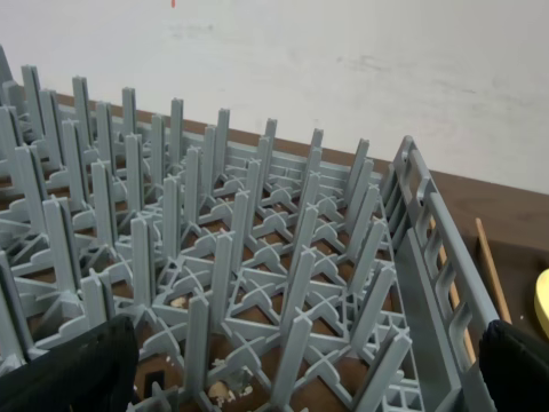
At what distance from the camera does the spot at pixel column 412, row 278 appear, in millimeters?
309 mm

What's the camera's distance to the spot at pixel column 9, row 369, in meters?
0.228 m

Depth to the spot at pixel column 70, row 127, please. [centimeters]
33.0 cm

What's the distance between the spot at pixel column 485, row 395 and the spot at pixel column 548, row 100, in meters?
0.534 m

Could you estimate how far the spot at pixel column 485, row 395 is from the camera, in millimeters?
183 mm

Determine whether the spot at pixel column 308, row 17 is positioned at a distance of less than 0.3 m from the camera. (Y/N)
N

